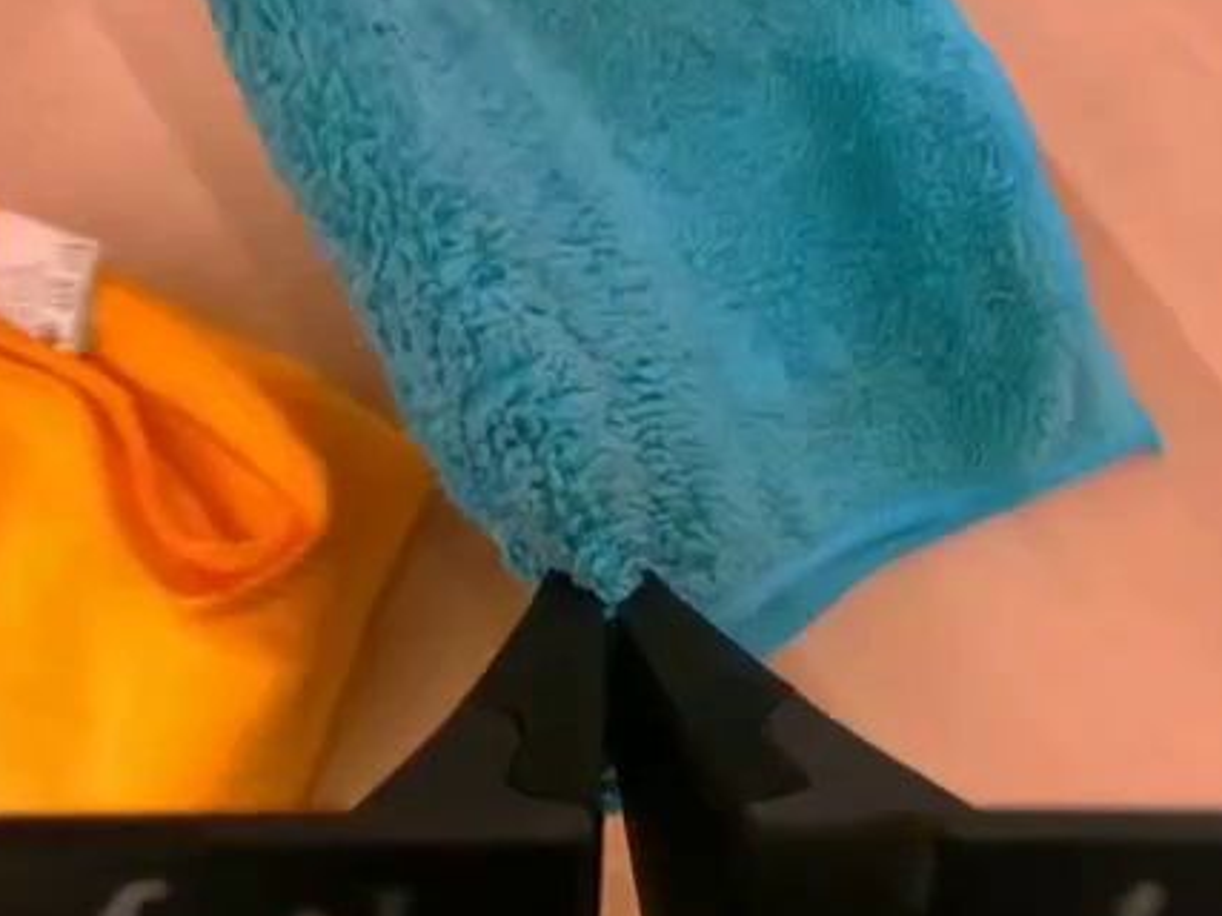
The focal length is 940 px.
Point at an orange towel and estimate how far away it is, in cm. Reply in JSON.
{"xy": [38, 551], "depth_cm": 17.1}
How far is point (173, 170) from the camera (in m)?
0.197
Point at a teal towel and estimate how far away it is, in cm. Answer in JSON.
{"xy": [656, 156], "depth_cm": 16.5}
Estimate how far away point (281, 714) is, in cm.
16.2
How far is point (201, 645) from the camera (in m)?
0.155
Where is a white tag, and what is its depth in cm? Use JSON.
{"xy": [38, 256], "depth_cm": 16.7}
